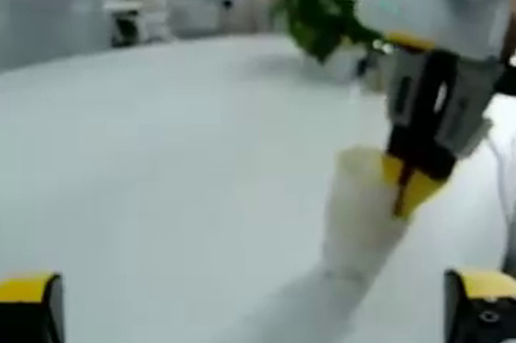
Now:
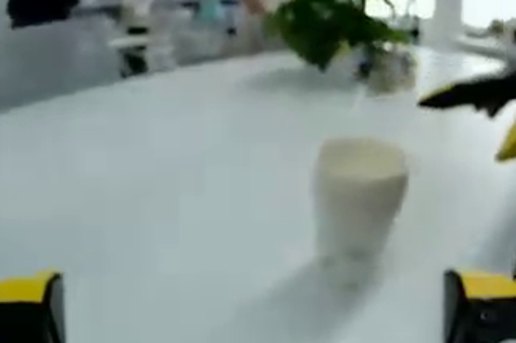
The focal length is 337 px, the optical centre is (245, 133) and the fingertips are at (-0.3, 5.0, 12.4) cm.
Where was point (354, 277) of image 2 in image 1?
[352, 290]
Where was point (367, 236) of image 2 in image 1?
[367, 252]
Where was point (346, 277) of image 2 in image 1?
[345, 289]
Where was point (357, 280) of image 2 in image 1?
[356, 294]
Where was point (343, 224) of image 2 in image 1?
[345, 234]
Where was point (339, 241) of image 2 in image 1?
[340, 252]
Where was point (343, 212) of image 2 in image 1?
[346, 221]
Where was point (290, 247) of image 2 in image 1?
[290, 252]
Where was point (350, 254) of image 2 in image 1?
[349, 267]
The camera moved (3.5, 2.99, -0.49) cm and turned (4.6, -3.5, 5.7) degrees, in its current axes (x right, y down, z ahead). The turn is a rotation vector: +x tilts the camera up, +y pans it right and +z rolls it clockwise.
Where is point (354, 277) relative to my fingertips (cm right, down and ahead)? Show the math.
Match in image 1: (352, 290)
Lens distortion: too large to triangulate
Depth by eye: about 25.5 cm
Right of the camera: about 9.2 cm
Down from the camera: about 12.1 cm
Offset = (right, down, depth) - fingertips = (9.2, 12.1, 25.5) - (-0.3, 5.0, 12.4) = (9.5, 7.1, 13.1) cm
Between the fingers? no
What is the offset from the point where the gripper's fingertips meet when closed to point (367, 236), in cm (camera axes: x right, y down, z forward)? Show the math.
Match in image 1: (367, 252)
Lens distortion: too large to triangulate
Depth by eye: about 22.3 cm
Right of the camera: about 8.7 cm
Down from the camera: about 7.4 cm
Offset = (right, down, depth) - fingertips = (8.7, 7.4, 22.3) - (-0.3, 5.0, 12.4) = (9.0, 2.4, 9.9) cm
Between the fingers? no
